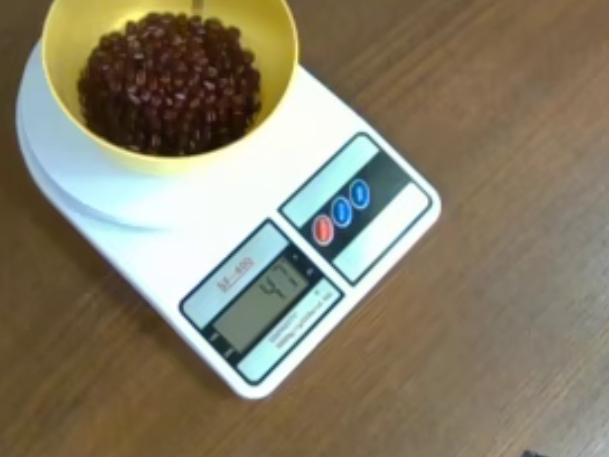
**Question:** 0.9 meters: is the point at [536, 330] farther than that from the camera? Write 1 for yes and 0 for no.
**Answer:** 0

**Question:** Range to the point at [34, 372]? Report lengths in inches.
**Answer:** 13.9

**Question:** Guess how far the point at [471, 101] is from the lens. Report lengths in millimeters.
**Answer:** 453

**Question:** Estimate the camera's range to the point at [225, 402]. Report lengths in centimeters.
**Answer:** 36.8

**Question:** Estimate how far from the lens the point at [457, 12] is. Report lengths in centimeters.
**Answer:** 47.4

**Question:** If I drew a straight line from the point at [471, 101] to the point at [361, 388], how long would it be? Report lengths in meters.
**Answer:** 0.185

